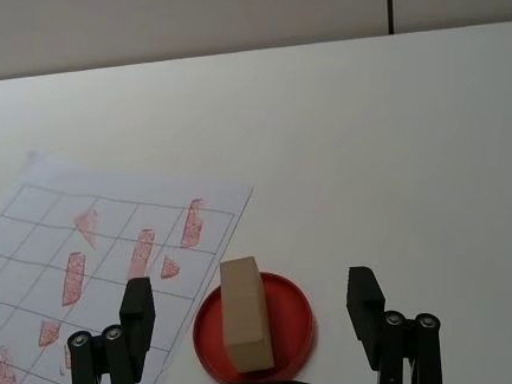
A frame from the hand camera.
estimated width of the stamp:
0.8 inches
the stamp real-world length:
2.1 inches
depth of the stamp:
8.3 inches
